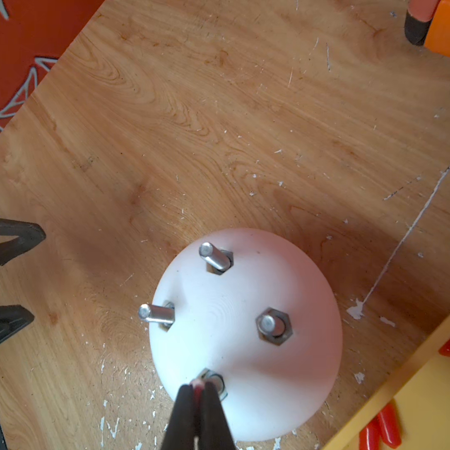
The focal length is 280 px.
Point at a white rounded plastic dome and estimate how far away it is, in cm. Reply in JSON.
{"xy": [277, 378], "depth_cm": 12.1}
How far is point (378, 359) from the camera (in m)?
0.201
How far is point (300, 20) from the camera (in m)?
0.308
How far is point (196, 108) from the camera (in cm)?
33.1
